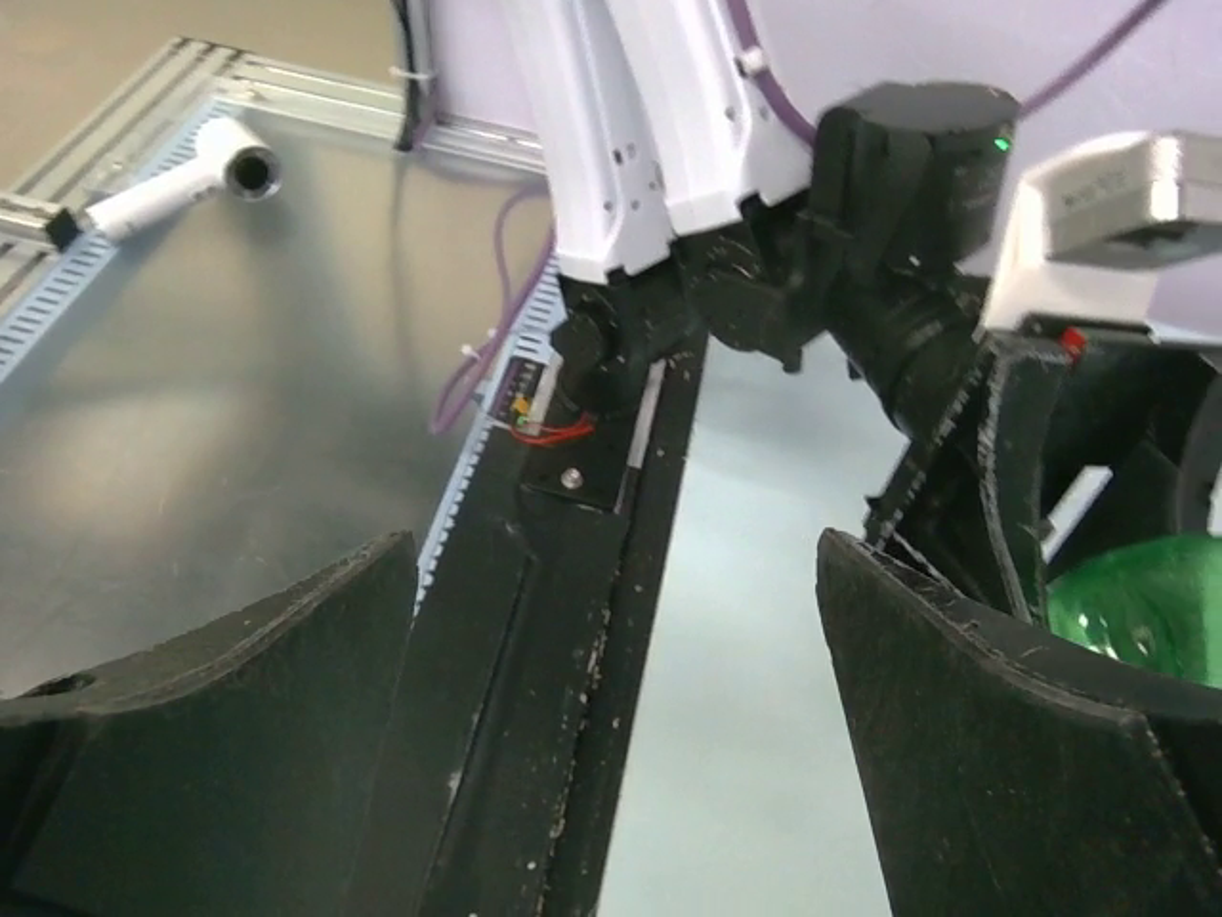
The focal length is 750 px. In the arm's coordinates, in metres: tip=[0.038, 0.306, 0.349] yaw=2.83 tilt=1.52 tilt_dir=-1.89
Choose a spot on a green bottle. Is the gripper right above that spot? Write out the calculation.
Green bottle: at (1142, 602)
Spot straight below the gripper: (541, 840)
Error right in the image ≈ 0.141 m
Error up in the image ≈ 0.010 m
Image right, in the arm's axes = (cos(yaw), sin(yaw)) = (cos(2.83), sin(2.83)) = (-0.952, 0.307)
Image up, in the arm's axes = (-sin(yaw), cos(yaw)) = (-0.307, -0.952)
Move = error right * image right + error up * image up = 0.141 * (-0.952, 0.307) + 0.010 * (-0.307, -0.952) = (-0.137, 0.034) m
New position = tip + move = (0.038, 0.306) + (-0.137, 0.034) = (-0.099, 0.340) m
Distance to move = sqrt((-0.137)^2 + 0.034^2) = 0.141 m
Lined up (within 0.02 m)? 0.141 >= 0.02, so no
